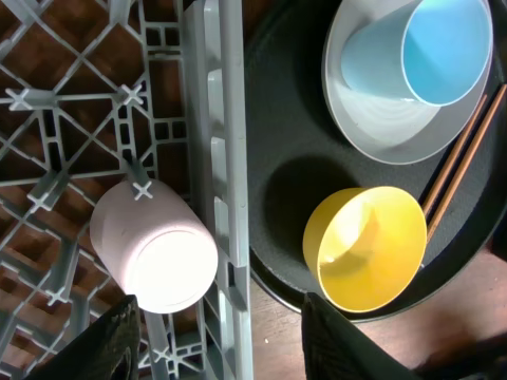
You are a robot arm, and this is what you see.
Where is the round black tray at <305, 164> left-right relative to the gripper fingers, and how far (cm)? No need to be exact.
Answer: Right 8 cm
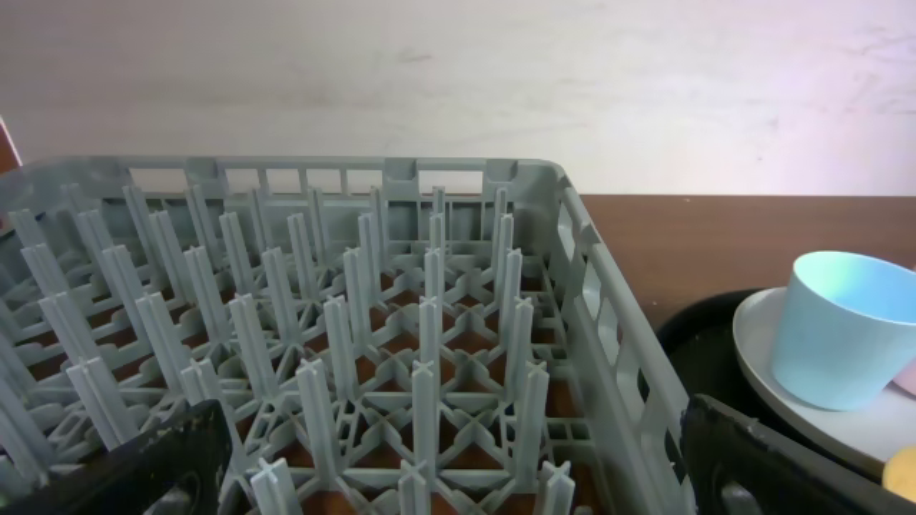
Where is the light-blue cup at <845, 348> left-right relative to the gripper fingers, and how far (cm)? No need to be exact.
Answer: Right 23 cm
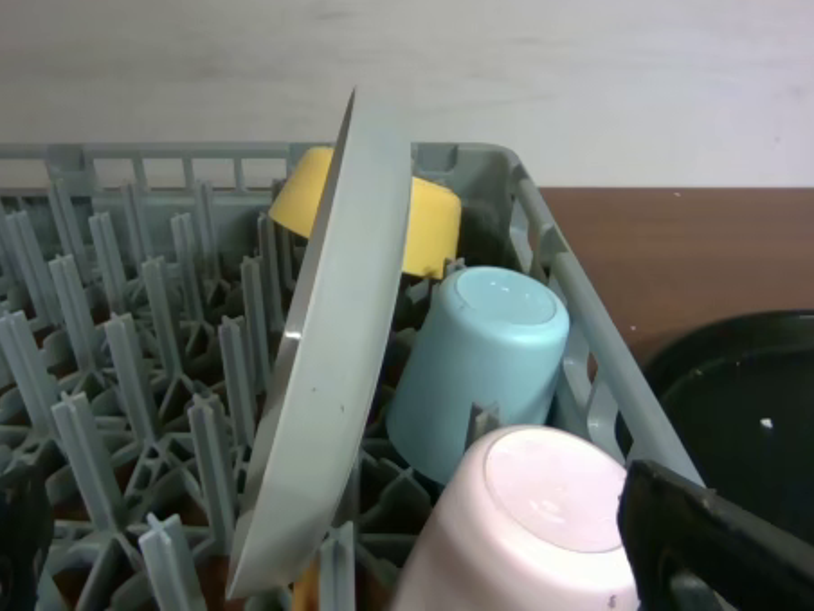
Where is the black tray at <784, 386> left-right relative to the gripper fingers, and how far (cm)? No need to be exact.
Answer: Right 27 cm
